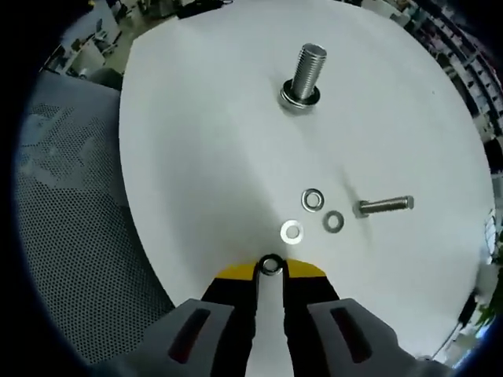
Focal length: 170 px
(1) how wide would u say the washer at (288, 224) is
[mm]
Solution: 19 mm
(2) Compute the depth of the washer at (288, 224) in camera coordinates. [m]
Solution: 0.129 m
